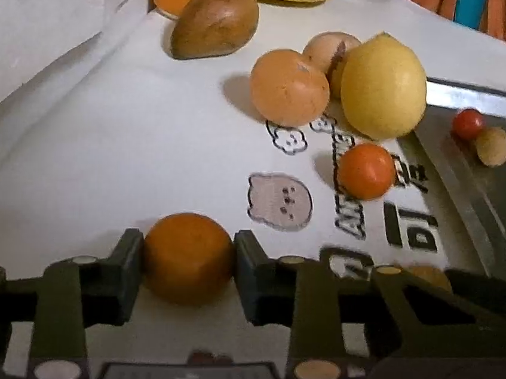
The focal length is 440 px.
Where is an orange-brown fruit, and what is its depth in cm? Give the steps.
Location: (188, 251)
Opposite edges: (188, 213), (188, 305)
Span in pixels = 305 - 213 = 92 px
True span ≈ 3.2 cm
Depth = focal length × true span / span in pixels = 440 × 3.2 / 92 = 15.3 cm
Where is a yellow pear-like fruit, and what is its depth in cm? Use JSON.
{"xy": [384, 79], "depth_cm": 23.6}
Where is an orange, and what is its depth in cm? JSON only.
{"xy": [364, 170], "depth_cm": 20.5}
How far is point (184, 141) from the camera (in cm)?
23.8
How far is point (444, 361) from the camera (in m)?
0.053
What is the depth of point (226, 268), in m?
0.143
